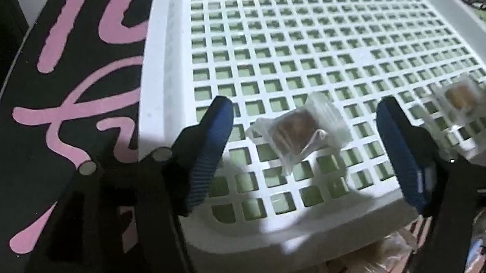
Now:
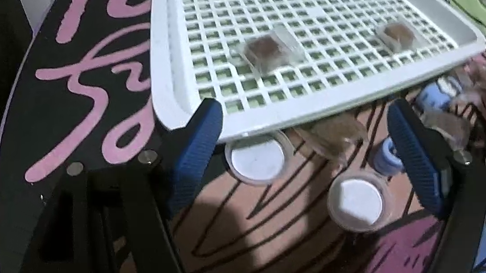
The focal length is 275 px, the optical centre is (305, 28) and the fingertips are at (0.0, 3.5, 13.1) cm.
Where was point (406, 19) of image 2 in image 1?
[469, 74]
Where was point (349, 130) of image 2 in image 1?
[397, 246]
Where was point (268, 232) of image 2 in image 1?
out of view
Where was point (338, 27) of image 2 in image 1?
[389, 82]
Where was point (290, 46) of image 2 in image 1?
[330, 121]
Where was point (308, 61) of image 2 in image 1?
[353, 139]
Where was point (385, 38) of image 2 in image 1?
[445, 104]
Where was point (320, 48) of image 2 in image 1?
[367, 117]
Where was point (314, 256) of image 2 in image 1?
out of view
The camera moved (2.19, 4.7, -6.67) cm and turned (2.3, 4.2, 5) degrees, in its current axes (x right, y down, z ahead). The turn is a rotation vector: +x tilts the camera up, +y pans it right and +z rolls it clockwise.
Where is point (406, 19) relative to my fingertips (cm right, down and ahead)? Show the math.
In image 1: (469, 74)
Lens distortion: large, but it mostly cancels out here
With the camera's turn undone = (469, 74) rotated by (-2.3, -4.2, -5) degrees = (447, 70)
Parallax in y = 70 − 19 = 51 px
Pixels from centre = 70 − 28 = 42 px
Depth = (focal length × move down − pixels from centre × move ahead) / parallax = (275 × 4.7 − 42 × (-6.67)) / 51 = (1292.5 − (-280.14)) / 51 = 1572.64 / 51 = 30.8 cm
Right of the camera ≈ 11.9 cm
Down from the camera ≈ -1.1 cm
From the fingertips = (right, down, depth) − fingertips = (11.9, -1.1, 30.8) − (0.0, 3.5, 13.1) = (11.9, -4.6, 17.7) cm
Between the fingers? no
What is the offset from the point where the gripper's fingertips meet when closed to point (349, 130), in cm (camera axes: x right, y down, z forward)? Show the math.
In image 1: (397, 246)
Lens distortion: too large to triangulate
Depth ≈ 17.0 cm
Right of the camera ≈ 2.9 cm
Down from the camera ≈ 6.7 cm
From the fingertips = (right, down, depth) − fingertips = (2.9, 6.7, 17.0) − (0.0, 3.5, 13.1) = (2.9, 3.2, 3.9) cm
Between the fingers? no
